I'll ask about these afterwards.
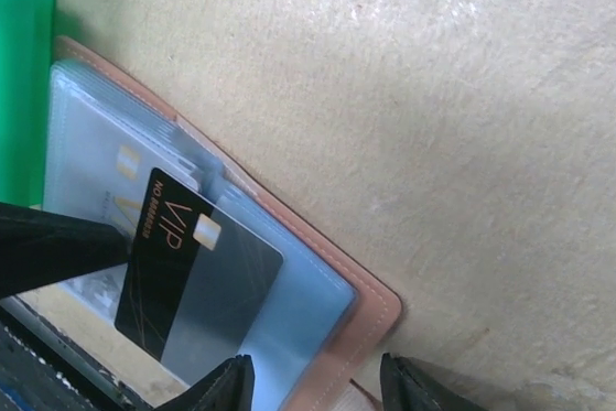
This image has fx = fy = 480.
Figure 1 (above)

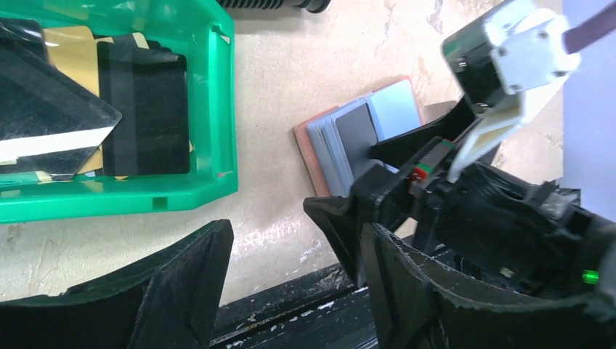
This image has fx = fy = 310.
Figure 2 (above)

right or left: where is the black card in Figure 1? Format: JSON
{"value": "left"}
